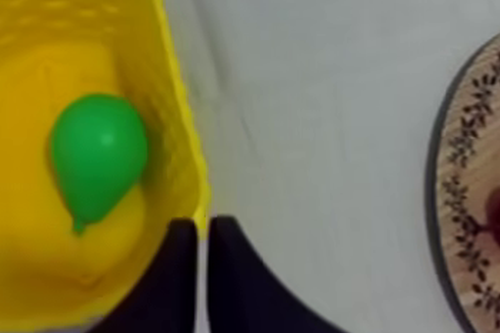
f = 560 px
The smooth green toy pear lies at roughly 34.3 cm from the camera.
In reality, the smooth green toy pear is 6.2 cm wide.
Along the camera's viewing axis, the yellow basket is 40.4 cm out.
